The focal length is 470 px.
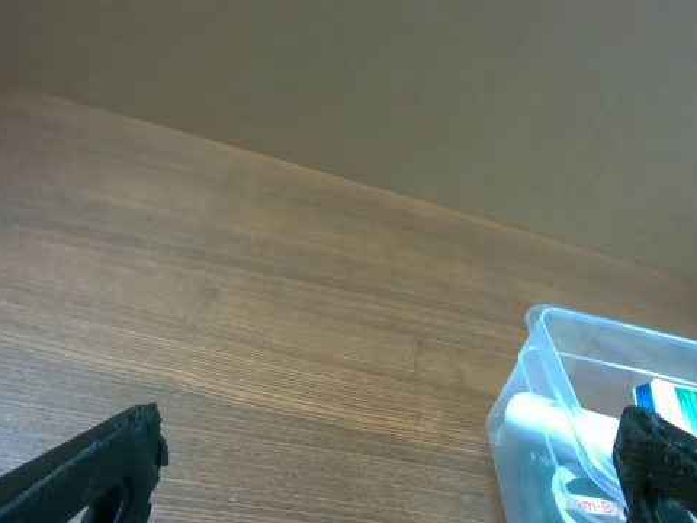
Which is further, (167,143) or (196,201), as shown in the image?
(167,143)

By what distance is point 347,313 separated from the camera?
15.38 inches

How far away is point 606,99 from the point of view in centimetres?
53.3

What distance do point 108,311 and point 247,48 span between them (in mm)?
347

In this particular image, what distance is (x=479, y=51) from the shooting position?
51.8 cm

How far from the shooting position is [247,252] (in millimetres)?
426

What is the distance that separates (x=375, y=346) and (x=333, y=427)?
87 millimetres

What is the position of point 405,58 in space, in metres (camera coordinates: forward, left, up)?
(0.529, -0.066, 0.229)

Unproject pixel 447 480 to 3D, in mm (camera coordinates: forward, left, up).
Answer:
(282, -61, -133)

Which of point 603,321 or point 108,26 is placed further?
point 108,26

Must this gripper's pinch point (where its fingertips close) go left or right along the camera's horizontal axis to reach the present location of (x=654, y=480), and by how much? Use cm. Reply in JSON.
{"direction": "right", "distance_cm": 4.5}

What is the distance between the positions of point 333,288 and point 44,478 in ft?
1.133

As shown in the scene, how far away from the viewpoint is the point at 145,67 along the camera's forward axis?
0.560m

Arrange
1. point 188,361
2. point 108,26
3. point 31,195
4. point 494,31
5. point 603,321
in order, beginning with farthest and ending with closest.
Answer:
point 108,26 > point 494,31 > point 31,195 > point 188,361 > point 603,321

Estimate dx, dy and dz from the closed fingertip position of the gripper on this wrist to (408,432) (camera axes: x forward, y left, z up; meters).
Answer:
(0.210, -0.032, -0.077)

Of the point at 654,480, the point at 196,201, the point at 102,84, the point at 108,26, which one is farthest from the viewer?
the point at 102,84

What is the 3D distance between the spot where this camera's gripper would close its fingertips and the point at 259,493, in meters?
0.186

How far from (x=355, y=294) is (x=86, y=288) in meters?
0.200

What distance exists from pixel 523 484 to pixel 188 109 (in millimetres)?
532

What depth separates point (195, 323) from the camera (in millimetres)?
338

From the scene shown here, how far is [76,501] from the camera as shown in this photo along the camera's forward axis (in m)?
0.075

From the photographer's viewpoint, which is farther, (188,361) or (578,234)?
(578,234)

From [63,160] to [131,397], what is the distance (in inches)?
11.78

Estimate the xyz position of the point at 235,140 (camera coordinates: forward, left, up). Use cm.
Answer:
(60.0, 13.8, 15.0)

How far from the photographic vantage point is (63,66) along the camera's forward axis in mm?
566

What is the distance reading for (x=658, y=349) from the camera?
0.989 ft

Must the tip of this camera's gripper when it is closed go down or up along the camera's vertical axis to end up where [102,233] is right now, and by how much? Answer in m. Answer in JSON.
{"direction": "up", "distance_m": 0.057}
